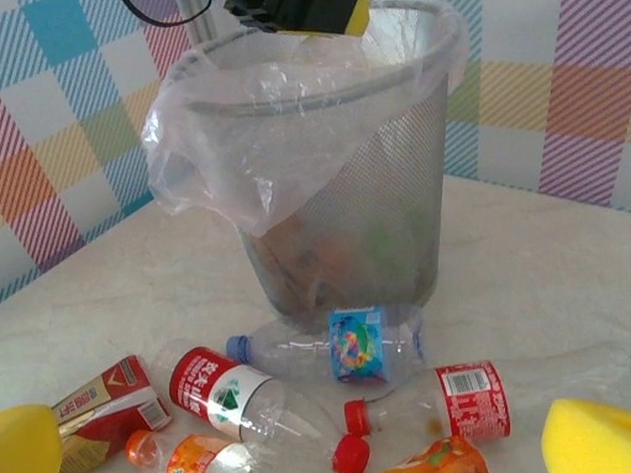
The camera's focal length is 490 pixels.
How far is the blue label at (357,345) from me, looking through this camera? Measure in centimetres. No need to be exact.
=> 43
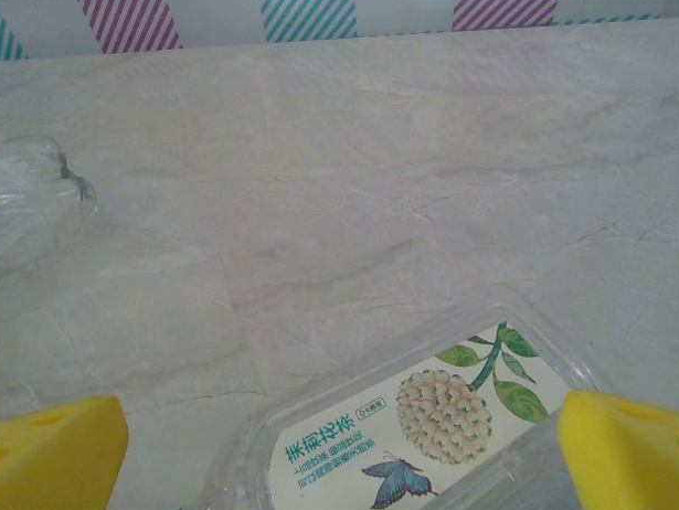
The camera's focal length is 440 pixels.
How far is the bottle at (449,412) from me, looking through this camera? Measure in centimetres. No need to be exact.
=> 11
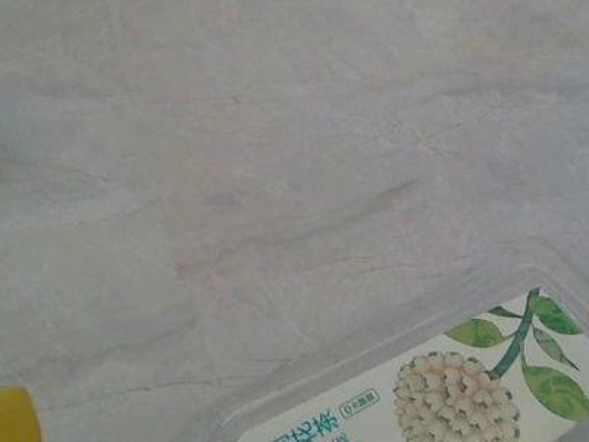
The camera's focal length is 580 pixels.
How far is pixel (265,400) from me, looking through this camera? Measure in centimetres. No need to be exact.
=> 18
